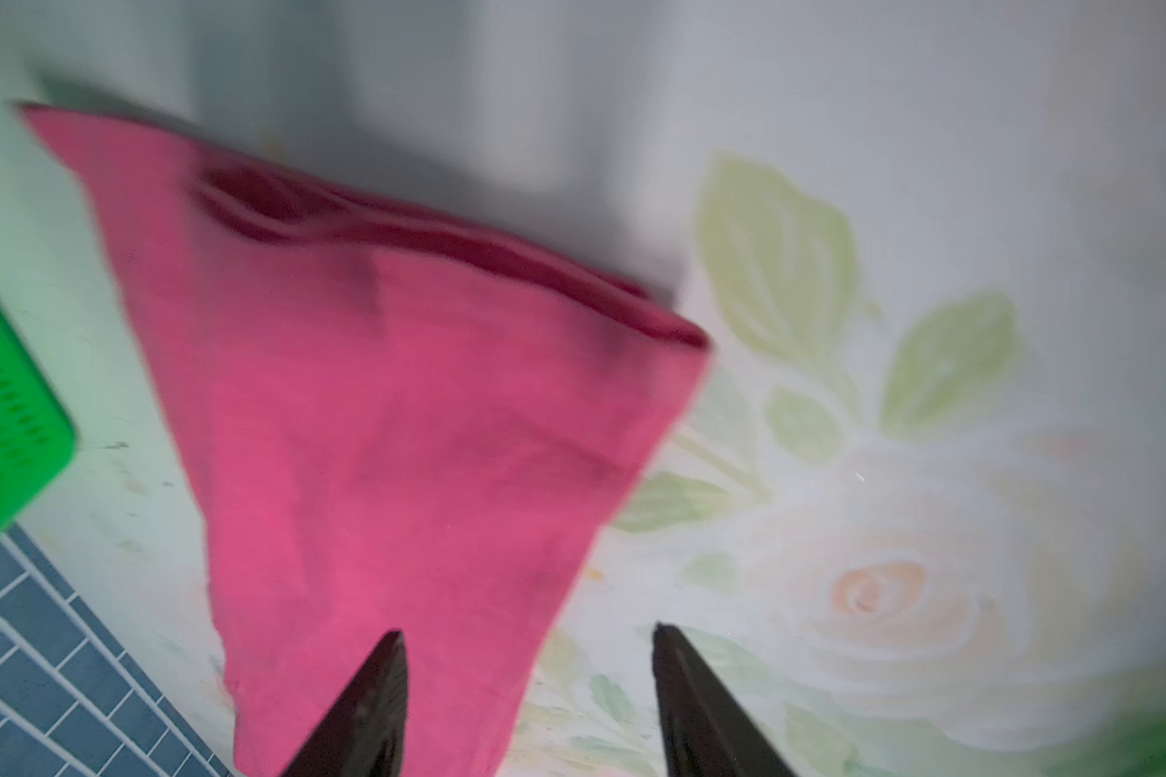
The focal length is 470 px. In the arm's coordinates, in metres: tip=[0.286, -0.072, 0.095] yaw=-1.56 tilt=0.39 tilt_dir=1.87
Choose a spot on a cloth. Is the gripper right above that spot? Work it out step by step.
Cloth: at (396, 418)
Going straight down, the gripper lands at: (598, 428)
Error right in the image: about -0.069 m
Error up in the image: about -0.008 m, after correcting for the viewing angle (in raw pixels, the point is above the landing spot)
Image right, in the arm's axes = (cos(yaw), sin(yaw)) = (cos(-1.56), sin(-1.56)) = (0.011, -1.000)
Image up, in the arm's axes = (-sin(yaw), cos(yaw)) = (1.000, 0.011)
Move = error right * image right + error up * image up = -0.069 * (0.011, -1.000) + (-0.008) * (1.000, 0.011) = (-0.009, 0.069) m
Goal = tip + move = (0.286, -0.072) + (-0.009, 0.069) = (0.277, -0.003) m
Length of the move = sqrt((-0.009)^2 + 0.069^2) = 0.070 m
Lined up (within 0.02 m)? 0.070 >= 0.02, so no
